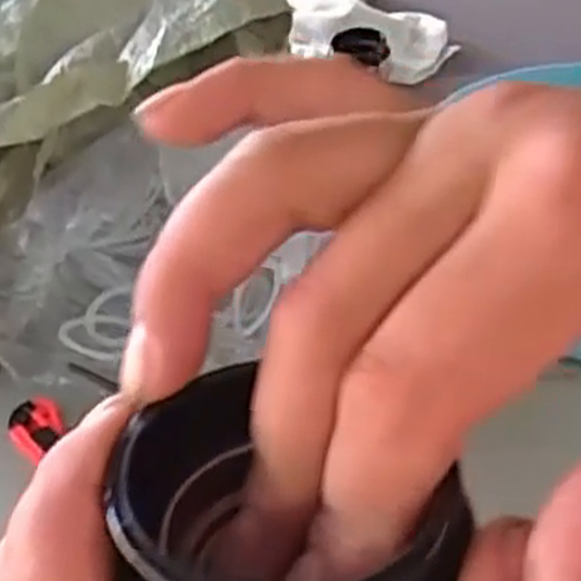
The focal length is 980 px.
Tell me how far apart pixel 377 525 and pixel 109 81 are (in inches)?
19.28

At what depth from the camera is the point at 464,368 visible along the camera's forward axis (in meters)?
0.156

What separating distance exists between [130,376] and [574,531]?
0.269 feet

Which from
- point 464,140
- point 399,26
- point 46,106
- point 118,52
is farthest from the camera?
point 399,26

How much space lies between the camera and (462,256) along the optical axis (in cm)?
16.3

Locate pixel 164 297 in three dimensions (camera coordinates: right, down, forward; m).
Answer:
(-0.023, 0.001, 0.177)

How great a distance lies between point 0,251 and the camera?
2.266ft

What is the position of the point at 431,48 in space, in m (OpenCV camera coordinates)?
(0.150, -0.259, 1.053)

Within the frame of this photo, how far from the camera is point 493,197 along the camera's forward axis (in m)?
0.165

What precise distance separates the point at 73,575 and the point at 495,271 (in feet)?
0.269

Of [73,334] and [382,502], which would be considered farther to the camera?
[73,334]

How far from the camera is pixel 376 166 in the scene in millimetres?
180

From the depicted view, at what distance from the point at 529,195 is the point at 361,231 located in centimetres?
3.0

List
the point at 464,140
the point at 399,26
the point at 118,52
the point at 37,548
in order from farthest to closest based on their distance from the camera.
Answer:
the point at 399,26 > the point at 118,52 > the point at 464,140 > the point at 37,548

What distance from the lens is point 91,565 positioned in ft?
0.501

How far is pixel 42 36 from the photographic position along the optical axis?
2.251 feet

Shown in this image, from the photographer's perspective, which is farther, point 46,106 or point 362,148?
point 46,106

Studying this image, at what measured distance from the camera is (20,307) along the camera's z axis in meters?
0.670

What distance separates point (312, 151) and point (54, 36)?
1.836 feet

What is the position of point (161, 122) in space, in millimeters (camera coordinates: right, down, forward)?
(-27, -35, 205)

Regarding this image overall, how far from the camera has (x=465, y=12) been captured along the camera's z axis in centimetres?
136.3

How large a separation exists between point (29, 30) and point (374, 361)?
23.16 inches

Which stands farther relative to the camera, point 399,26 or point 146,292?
point 399,26
